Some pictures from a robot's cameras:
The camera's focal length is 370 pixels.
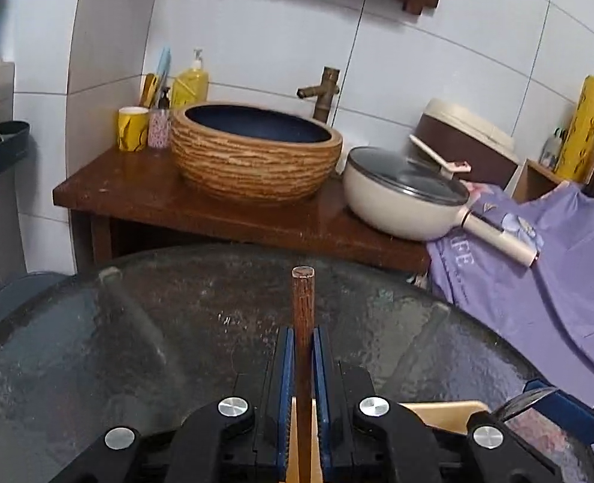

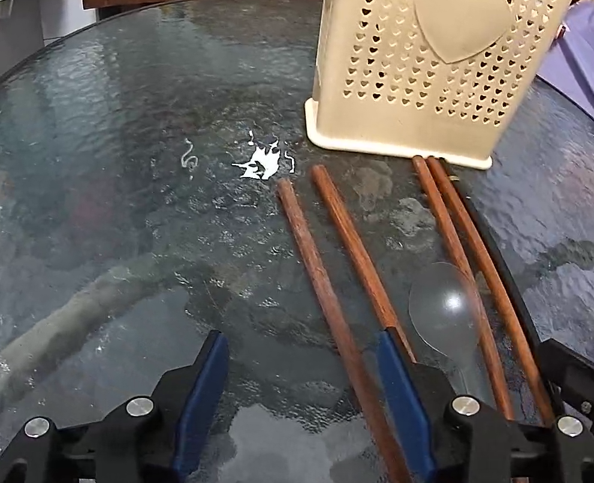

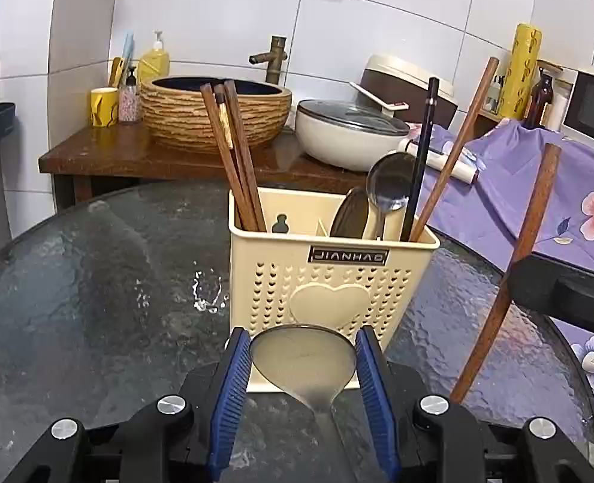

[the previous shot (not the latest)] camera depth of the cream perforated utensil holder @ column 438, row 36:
160 mm.
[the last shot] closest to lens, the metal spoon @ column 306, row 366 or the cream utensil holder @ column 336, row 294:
The metal spoon.
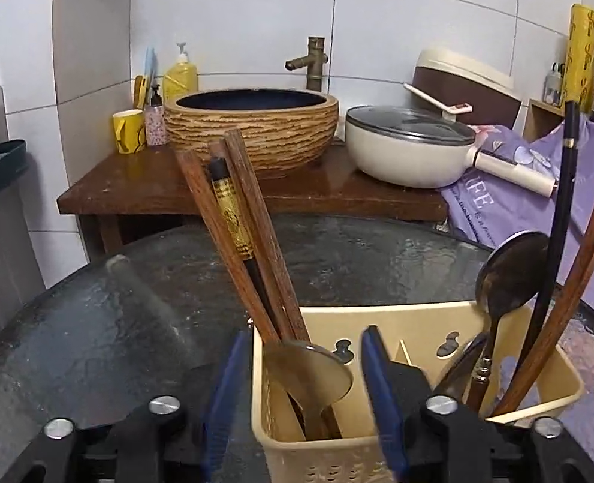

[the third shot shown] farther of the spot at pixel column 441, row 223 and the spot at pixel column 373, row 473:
The spot at pixel column 441, row 223.
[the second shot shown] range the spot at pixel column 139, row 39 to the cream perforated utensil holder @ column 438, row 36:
319 mm.
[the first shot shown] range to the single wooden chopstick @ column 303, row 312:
120 mm.
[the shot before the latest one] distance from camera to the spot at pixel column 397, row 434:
72 mm.
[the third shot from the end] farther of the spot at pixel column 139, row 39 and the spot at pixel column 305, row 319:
The spot at pixel column 139, row 39.
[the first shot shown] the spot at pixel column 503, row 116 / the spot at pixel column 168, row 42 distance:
1060 mm.
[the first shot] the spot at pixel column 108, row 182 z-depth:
698 mm.
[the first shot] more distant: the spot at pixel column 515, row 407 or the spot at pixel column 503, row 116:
The spot at pixel column 503, row 116.
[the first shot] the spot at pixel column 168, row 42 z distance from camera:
904 mm.
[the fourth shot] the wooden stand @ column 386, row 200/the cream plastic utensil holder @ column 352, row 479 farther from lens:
The wooden stand.
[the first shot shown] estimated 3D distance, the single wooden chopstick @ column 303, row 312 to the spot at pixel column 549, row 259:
807 mm.
